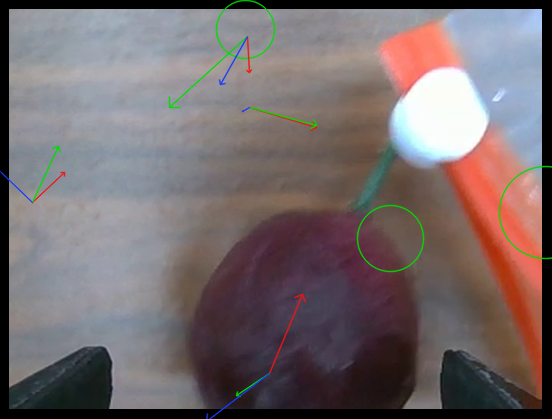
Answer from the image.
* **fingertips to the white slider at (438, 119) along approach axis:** 3 centimetres
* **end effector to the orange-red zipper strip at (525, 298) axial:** 2 centimetres
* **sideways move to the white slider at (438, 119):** right: 4 centimetres
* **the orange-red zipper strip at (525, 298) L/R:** right
